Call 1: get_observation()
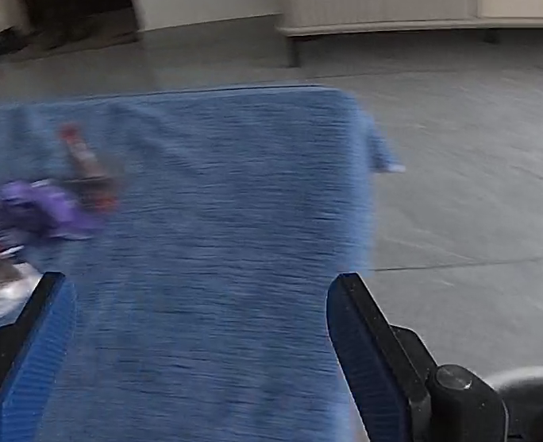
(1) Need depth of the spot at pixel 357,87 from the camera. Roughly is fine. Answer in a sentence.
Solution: The spot at pixel 357,87 sits about 55 inches away.
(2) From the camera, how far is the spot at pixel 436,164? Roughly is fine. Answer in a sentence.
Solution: That's 44 inches.
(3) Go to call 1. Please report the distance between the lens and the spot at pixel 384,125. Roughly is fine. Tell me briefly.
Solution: Looks like 49 inches.
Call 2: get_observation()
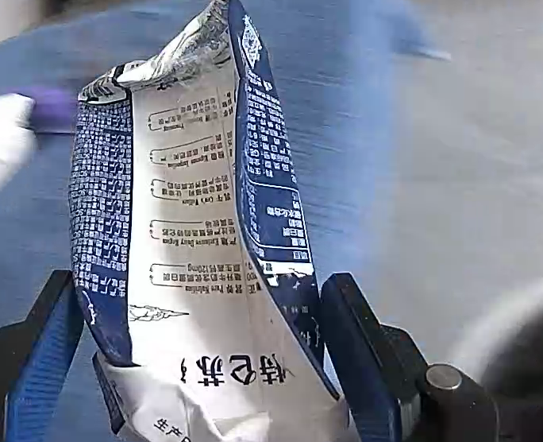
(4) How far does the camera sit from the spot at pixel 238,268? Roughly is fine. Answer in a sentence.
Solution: Its depth is about 4 inches.
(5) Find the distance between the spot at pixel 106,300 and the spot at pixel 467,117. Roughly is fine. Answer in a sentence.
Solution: It's about 36 inches.
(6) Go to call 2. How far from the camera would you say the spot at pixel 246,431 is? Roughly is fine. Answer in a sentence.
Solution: The spot at pixel 246,431 sits about 4 inches away.
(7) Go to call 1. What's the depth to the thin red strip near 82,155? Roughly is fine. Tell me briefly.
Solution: About 17 inches.
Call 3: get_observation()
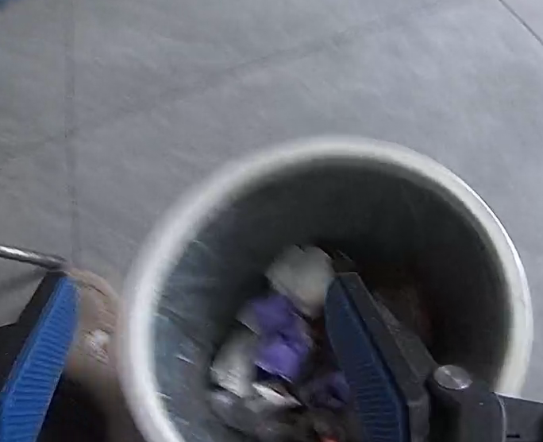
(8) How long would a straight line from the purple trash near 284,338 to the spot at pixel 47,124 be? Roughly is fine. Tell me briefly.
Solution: Around 24 inches, point to point.
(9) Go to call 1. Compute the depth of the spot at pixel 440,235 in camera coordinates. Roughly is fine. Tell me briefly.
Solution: About 37 inches.
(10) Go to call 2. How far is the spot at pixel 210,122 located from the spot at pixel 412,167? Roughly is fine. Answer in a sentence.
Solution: It's about 31 inches.
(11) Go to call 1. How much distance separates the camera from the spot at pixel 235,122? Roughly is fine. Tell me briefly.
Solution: Roughly 19 inches.
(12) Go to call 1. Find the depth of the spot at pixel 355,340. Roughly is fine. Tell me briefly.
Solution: Roughly 4 inches.
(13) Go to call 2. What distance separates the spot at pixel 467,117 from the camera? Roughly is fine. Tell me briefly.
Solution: About 35 inches.
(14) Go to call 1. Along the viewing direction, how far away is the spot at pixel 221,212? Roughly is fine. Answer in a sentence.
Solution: The camera is 15 inches from the spot at pixel 221,212.
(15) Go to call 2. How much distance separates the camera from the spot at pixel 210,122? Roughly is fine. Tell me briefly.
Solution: 5 inches from the camera.
